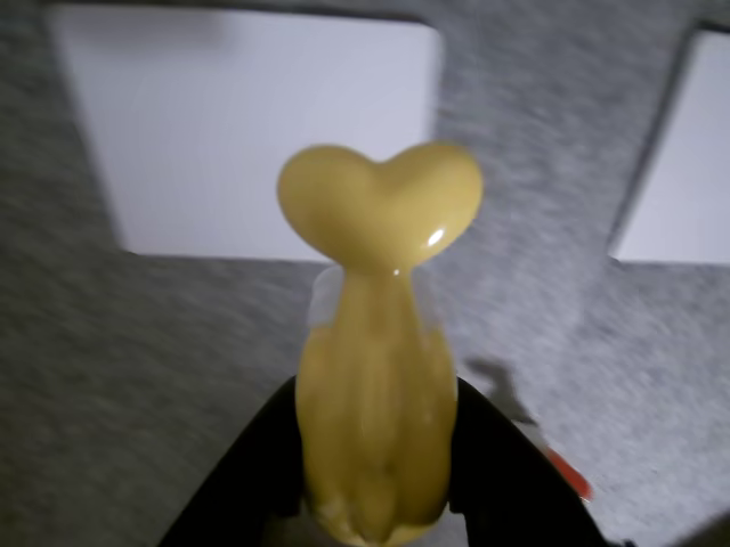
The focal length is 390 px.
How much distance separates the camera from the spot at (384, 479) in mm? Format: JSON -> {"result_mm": 89}
